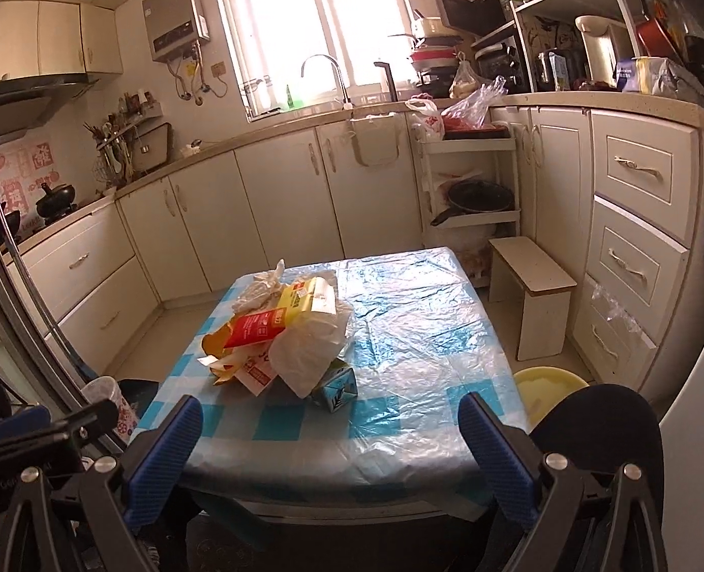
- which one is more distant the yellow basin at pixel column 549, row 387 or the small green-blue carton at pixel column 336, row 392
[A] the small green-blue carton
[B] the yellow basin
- [B] the yellow basin
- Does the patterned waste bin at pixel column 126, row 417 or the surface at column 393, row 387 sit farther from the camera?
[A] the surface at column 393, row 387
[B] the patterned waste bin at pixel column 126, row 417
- [B] the patterned waste bin at pixel column 126, row 417
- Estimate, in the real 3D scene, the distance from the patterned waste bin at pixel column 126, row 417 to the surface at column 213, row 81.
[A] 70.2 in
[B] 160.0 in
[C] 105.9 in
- [A] 70.2 in
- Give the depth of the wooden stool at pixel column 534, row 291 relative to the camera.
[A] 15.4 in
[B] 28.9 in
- [B] 28.9 in
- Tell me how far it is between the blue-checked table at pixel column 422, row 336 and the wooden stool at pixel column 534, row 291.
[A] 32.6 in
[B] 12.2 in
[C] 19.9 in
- [C] 19.9 in
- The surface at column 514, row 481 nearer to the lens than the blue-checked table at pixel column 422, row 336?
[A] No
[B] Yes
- [B] Yes
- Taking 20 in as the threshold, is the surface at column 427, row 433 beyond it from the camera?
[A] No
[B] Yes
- [A] No
